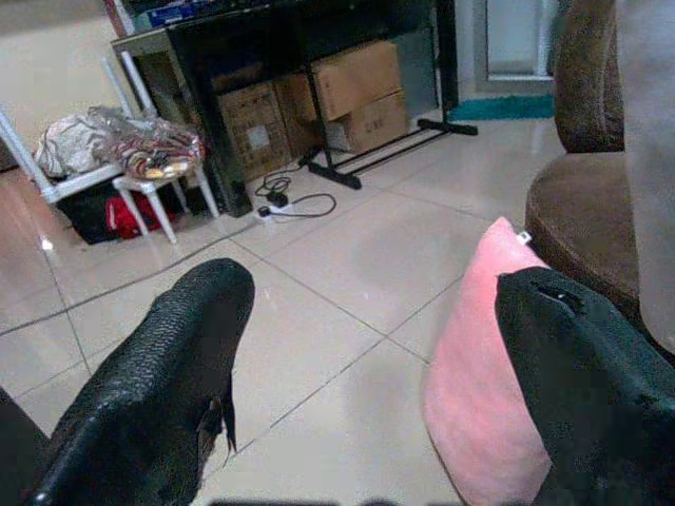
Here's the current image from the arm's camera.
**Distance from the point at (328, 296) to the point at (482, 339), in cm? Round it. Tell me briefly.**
Straight line: 61 centimetres.

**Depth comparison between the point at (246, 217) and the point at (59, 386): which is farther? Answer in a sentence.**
The point at (246, 217), it's more distant.

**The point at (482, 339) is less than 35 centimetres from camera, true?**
no

